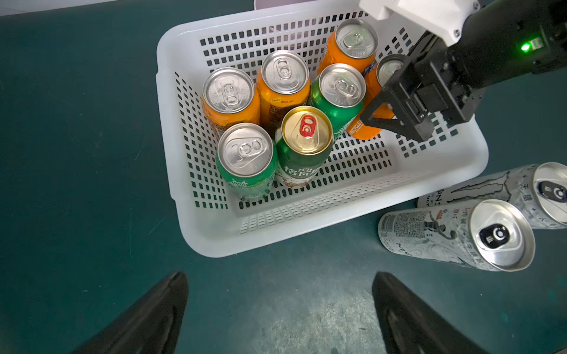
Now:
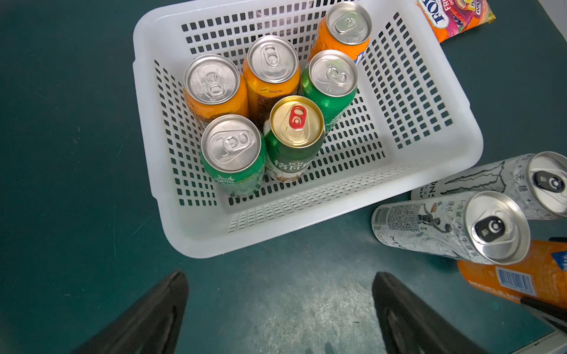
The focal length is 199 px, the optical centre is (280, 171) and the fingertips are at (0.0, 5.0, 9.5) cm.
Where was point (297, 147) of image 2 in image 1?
[307, 154]
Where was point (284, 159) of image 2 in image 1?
[294, 165]
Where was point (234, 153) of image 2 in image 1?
[248, 158]
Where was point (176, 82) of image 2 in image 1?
[193, 92]
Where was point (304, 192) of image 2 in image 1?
[312, 198]
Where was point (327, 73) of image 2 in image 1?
[336, 85]
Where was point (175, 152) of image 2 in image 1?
[192, 157]
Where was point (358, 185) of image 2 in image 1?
[364, 192]
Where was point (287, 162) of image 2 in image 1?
[296, 168]
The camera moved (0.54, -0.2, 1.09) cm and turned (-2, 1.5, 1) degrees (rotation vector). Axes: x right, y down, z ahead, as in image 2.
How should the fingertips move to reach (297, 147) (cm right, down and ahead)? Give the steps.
Match in image 1: (307, 154)
Lens distortion: small
Without the rotation = (307, 154) rotated by (2, -1.5, -1) degrees = (301, 147)
Disparity in x = 301 - 297 = 4 px, too small to triangulate
Depth ~ 18.7 cm
Right of the camera ~ 1.6 cm
Down from the camera ~ -2.1 cm
From the fingertips = (right, down, depth) - fingertips = (1.6, -2.1, 18.7) - (0.0, 5.0, 9.5) = (1.6, -7.1, 9.2) cm
If I closed now, would that point be between the fingertips? no
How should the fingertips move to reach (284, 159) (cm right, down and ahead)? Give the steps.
Match in image 1: (294, 165)
Lens distortion: small
Without the rotation = (294, 165) rotated by (2, -1.5, -1) degrees = (289, 158)
Disparity in x = 289 - 284 = 5 px, too small to triangulate
Depth ~ 20.3 cm
Right of the camera = (x - centre x) * depth / focal length = (284 - 280) * 20.3 / 199 = 0.4 cm
Down from the camera = (y - centre y) * depth / focal length = (159 - 171) * 20.3 / 199 = -1.2 cm
From the fingertips = (right, down, depth) - fingertips = (0.4, -1.2, 20.3) - (0.0, 5.0, 9.5) = (0.4, -6.2, 10.8) cm
If I closed now, would that point be between the fingertips? no
